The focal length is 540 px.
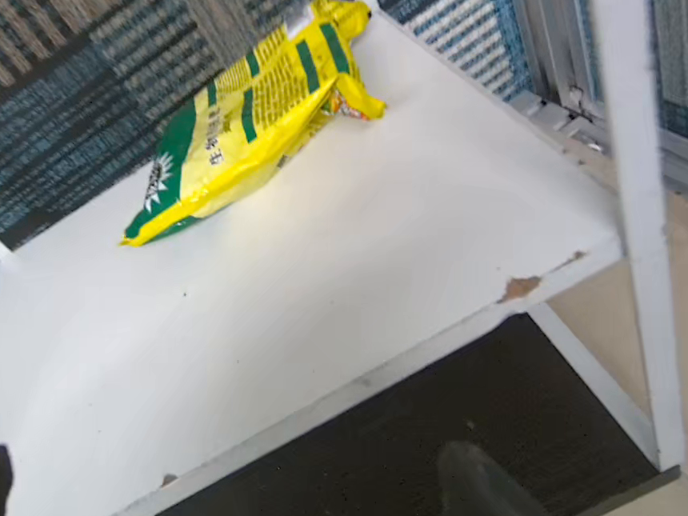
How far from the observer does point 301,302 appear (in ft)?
0.703

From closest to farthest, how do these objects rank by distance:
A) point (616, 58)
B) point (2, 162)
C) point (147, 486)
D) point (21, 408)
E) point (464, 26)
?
point (616, 58)
point (147, 486)
point (21, 408)
point (2, 162)
point (464, 26)

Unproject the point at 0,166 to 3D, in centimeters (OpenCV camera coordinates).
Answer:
(-25.6, -6.1, 35.5)

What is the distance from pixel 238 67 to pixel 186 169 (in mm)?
65

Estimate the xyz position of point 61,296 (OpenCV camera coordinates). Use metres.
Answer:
(-0.158, 0.021, 0.282)

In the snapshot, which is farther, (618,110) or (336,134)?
(336,134)

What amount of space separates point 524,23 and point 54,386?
44.7 centimetres

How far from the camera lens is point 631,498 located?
316 millimetres

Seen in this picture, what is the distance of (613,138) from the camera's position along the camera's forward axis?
0.520ft

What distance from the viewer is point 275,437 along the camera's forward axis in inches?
7.52

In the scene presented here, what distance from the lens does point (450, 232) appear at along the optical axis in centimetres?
21.0

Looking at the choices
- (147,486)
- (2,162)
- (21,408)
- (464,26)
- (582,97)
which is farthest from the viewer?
(582,97)

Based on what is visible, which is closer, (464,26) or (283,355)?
(283,355)

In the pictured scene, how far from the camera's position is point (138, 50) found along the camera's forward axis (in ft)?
1.172

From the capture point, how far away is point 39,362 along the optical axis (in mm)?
254

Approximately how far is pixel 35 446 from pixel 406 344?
0.160 m

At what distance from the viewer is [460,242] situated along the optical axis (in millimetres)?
206

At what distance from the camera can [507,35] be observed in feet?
1.611

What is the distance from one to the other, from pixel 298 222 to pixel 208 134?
0.065 meters

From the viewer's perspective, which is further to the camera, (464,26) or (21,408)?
(464,26)

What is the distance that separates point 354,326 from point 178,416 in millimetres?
72

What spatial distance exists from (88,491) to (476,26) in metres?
0.434

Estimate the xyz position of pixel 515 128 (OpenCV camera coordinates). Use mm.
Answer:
(65, -49, 228)
